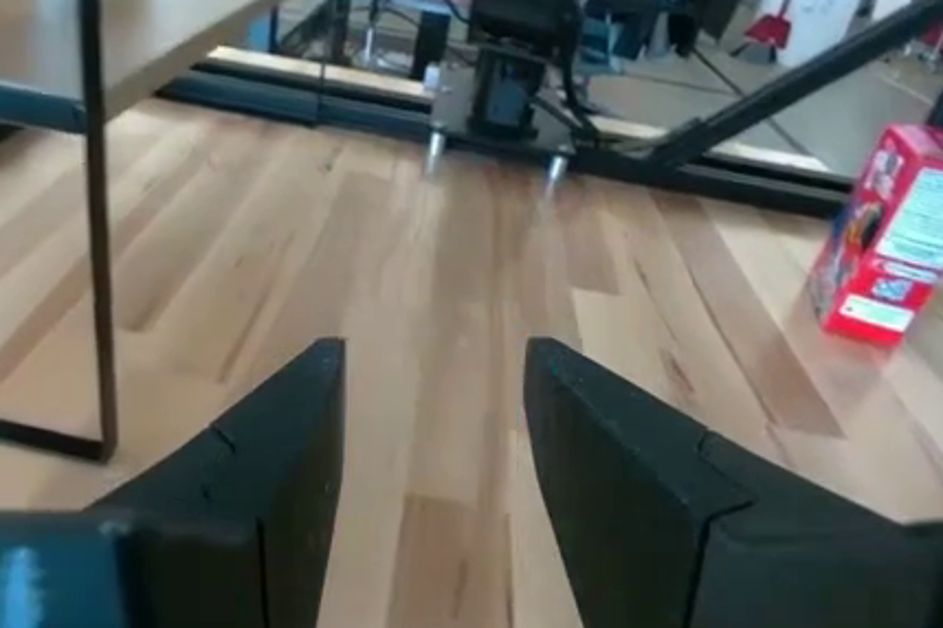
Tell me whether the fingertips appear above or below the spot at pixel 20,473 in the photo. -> Above.
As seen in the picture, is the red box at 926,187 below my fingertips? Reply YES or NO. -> NO.
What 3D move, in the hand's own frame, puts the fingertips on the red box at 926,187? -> 29.8 cm to the right; 4.8 cm down; 29.2 cm forward.
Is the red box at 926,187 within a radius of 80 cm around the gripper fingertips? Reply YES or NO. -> YES.
